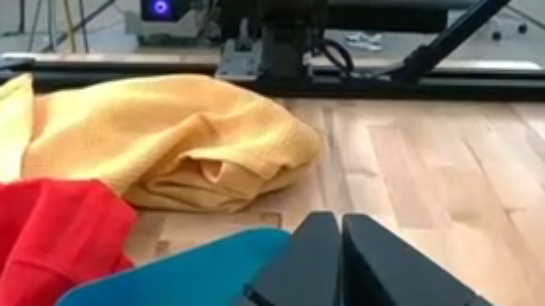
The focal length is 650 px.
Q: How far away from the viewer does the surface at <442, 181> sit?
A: The surface at <442, 181> is at a depth of 70.4 cm.
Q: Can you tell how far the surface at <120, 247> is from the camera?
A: The scene depth at the surface at <120, 247> is 43.2 cm.
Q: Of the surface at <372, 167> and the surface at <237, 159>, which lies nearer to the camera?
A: Comparing how far the surface at <372, 167> and the surface at <237, 159> are from the camera, the nearer is the surface at <237, 159>.
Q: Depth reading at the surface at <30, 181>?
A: The surface at <30, 181> lies at roughly 43.8 cm from the camera.
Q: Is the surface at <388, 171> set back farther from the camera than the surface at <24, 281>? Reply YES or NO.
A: YES
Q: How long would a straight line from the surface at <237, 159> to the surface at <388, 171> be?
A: Between the surface at <237, 159> and the surface at <388, 171>, the distance is 21.2 cm.
